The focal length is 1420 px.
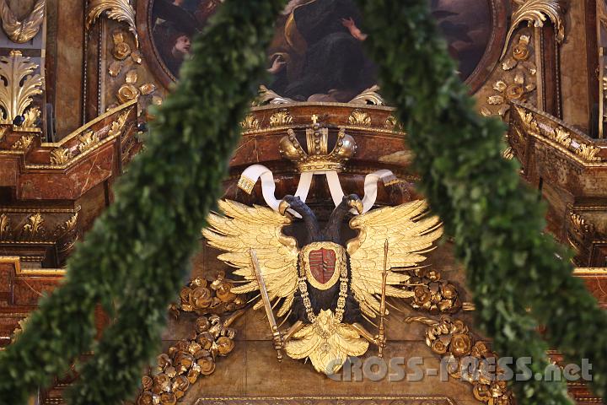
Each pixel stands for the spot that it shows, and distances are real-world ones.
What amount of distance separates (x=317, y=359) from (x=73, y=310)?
449cm

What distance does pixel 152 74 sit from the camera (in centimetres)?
1301

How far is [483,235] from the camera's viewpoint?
748 centimetres

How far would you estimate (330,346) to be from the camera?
39.0 feet

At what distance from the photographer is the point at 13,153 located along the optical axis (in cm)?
1181

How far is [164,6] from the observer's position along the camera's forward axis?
1320cm

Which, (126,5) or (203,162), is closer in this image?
(203,162)

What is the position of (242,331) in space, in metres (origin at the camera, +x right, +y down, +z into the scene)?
(-0.52, 1.10, 12.09)

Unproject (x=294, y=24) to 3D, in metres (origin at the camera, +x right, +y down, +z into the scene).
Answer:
(-0.08, -1.66, 13.24)

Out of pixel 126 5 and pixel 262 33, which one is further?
pixel 126 5

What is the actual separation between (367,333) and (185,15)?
352 cm

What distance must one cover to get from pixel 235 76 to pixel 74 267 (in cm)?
135

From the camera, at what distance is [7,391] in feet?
25.1

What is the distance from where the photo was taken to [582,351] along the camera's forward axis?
7422 mm

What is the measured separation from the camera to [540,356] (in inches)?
307

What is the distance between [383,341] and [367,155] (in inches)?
67.1

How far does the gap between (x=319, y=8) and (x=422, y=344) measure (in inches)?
132

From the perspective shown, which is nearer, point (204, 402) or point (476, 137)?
point (476, 137)

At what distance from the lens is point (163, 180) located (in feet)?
24.5

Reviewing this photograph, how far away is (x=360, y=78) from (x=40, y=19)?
294cm

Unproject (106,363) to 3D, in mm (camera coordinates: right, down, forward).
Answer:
(-1083, 883, 7797)
